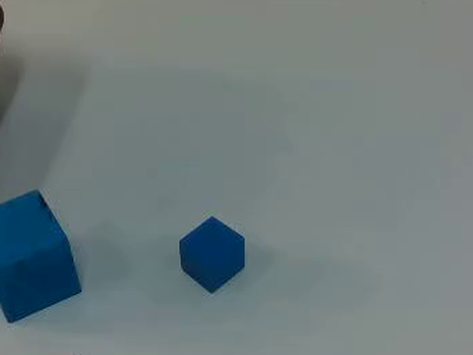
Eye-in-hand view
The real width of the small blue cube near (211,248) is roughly 0.040 meters.
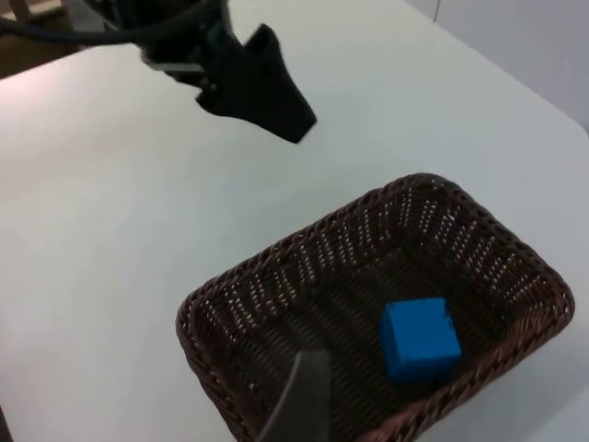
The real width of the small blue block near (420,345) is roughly 0.064 meters.
